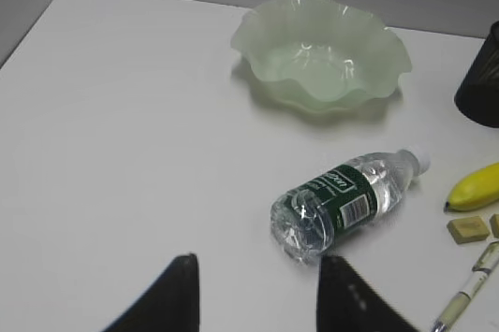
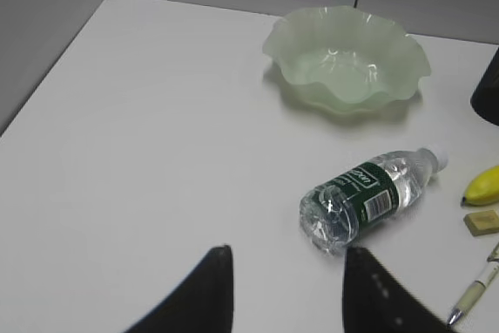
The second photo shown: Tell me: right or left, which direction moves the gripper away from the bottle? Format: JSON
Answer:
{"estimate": "left"}
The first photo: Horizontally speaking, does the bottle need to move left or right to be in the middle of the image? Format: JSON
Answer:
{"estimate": "left"}
